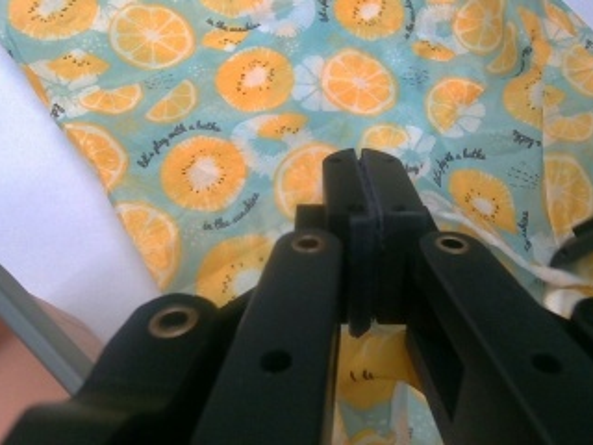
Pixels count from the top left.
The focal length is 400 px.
Check: pixel x=419, y=347 nearer than 10 centimetres to camera? (yes/no) Answer: yes
Check: pixel x=254, y=69 nearer than 54 centimetres to camera? (yes/no) Answer: yes
Check: pixel x=410, y=43 nearer than 10 centimetres to camera? (yes/no) Answer: no
Check: pixel x=575, y=49 nearer than 36 centimetres to camera? (yes/no) Answer: yes
Check: pixel x=462, y=201 nearer than 40 centimetres to camera? (yes/no) Answer: yes
Check: pixel x=577, y=151 nearer than 56 centimetres to camera? (yes/no) Answer: yes
the depth at pixel x=530, y=65? Answer: about 25.5 centimetres
What's the distance between pixel x=577, y=151 and pixel x=254, y=69? Answer: about 20.5 centimetres
